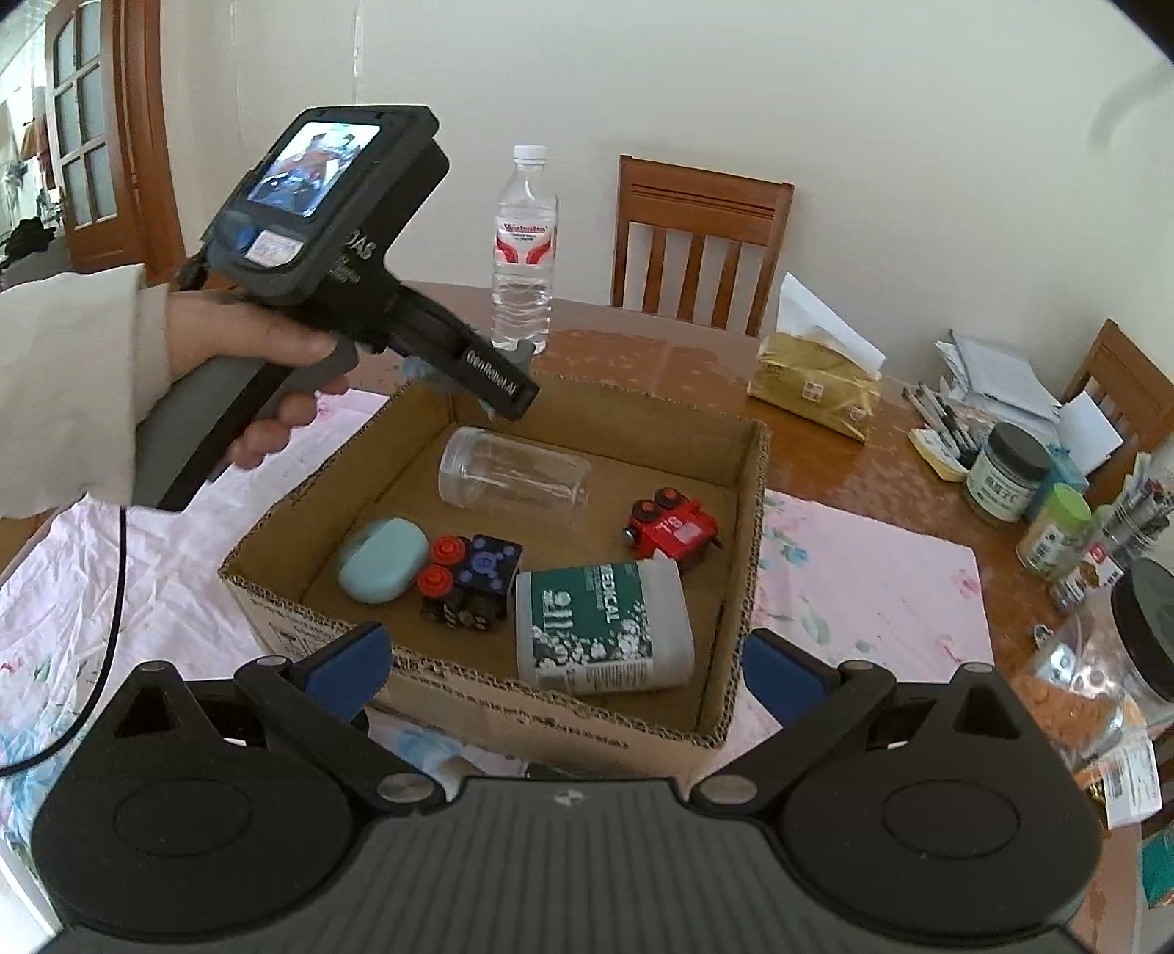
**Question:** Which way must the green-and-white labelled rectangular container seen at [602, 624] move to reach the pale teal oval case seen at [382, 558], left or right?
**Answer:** Left.

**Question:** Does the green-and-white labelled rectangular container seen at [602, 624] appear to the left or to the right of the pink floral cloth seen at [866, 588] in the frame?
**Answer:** Left.

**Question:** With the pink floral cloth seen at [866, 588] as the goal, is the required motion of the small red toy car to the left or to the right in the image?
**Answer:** Right.

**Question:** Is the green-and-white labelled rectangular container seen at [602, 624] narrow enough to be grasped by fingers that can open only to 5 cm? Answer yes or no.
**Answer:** No.

